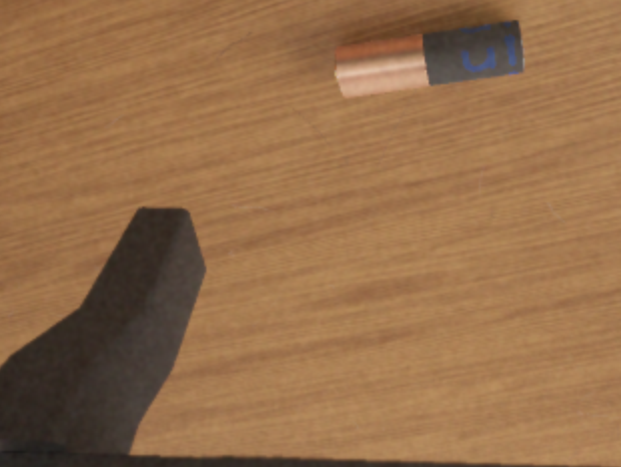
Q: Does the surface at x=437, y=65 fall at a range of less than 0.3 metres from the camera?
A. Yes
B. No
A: A.
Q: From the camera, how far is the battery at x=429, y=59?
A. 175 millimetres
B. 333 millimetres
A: A.
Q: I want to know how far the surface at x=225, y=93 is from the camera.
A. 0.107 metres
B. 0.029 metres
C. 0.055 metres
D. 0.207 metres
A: D.
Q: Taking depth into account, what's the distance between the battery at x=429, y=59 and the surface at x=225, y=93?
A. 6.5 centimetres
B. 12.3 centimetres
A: A.
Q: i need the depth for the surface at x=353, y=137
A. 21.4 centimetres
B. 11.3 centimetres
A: A.
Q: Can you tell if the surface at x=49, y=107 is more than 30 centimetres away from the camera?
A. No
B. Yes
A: A.
